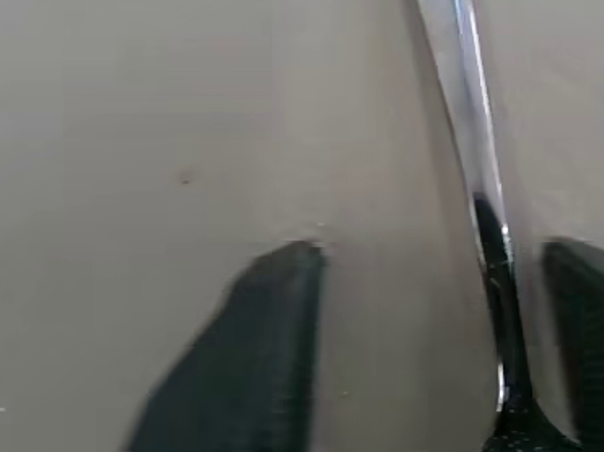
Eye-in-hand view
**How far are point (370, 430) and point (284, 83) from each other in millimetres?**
roughly 60 mm

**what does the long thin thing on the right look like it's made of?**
shiny metal

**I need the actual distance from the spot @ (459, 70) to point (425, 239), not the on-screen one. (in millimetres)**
roughly 30 mm

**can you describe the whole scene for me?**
a shiny, silvery utensil-like object lies on a plain greyish surface, running from the top down to the bottom right, with dark reflections on its lower part. two dark, blurry gripper fingers poke in from the bottom and the right edge. there are a few tiny specks on the surface too.

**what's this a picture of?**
a close-up of dark gripper fingers over a greyish surface, with a shiny metal utensil-like object between them.

